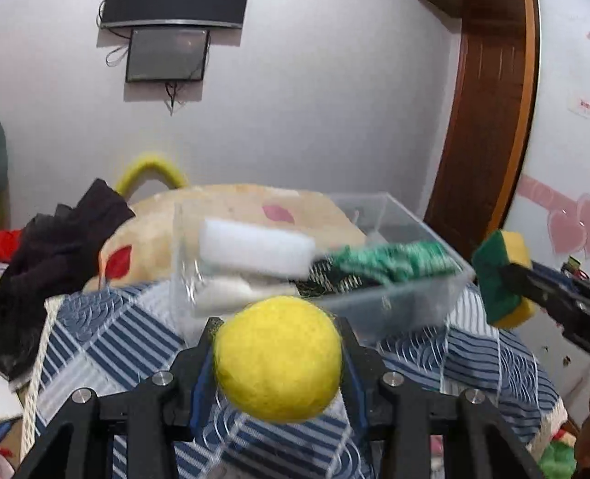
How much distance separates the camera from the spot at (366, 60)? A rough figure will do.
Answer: Roughly 59 in
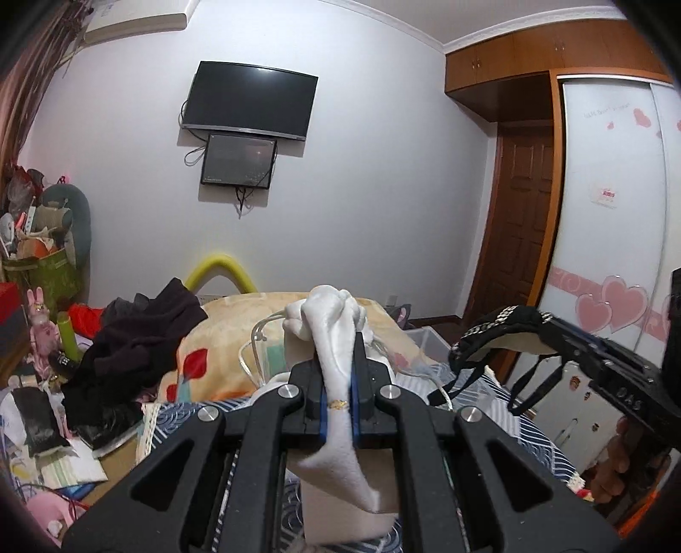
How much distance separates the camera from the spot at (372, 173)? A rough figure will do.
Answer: Roughly 63 in
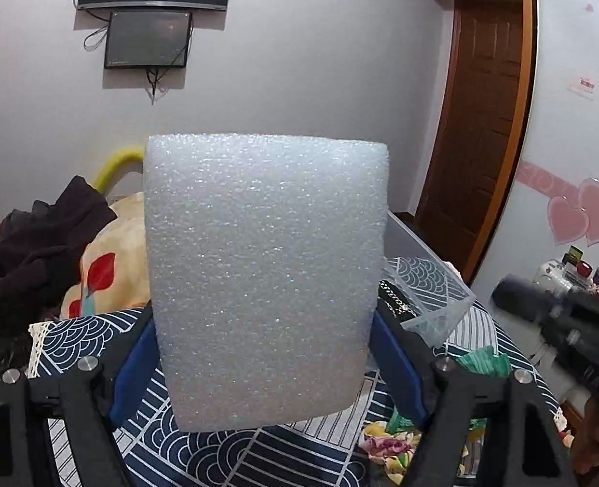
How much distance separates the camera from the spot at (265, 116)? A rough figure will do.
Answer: Roughly 58 in
